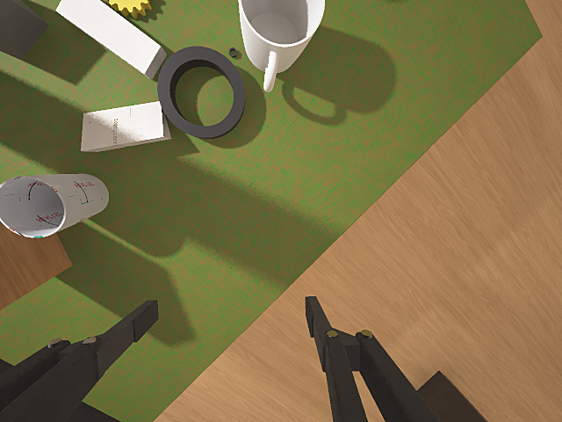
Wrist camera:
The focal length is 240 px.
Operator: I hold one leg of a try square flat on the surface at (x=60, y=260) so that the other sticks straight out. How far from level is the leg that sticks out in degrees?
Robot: about 0 degrees
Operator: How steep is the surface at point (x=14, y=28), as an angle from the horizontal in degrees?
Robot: about 90 degrees
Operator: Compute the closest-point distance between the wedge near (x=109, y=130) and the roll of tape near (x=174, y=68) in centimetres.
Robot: about 0.4 centimeters
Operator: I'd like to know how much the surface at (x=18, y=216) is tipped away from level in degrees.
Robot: about 89 degrees
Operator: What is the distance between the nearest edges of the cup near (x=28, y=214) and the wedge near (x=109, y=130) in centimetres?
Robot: about 3.0 centimeters
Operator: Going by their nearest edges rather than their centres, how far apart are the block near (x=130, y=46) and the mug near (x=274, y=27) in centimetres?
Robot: about 9.5 centimeters
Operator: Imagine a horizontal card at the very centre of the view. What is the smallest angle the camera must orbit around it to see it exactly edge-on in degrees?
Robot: about 75 degrees
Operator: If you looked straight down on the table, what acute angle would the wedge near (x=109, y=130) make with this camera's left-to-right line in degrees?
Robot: about 11 degrees
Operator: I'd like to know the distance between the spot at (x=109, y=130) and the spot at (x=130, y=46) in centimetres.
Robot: about 9.9 centimeters
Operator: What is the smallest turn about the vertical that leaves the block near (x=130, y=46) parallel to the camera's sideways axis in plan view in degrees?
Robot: about 35 degrees
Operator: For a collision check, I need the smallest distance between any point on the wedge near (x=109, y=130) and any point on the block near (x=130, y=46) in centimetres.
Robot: about 2.5 centimeters
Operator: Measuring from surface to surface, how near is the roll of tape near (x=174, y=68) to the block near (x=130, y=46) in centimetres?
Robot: about 1.2 centimeters
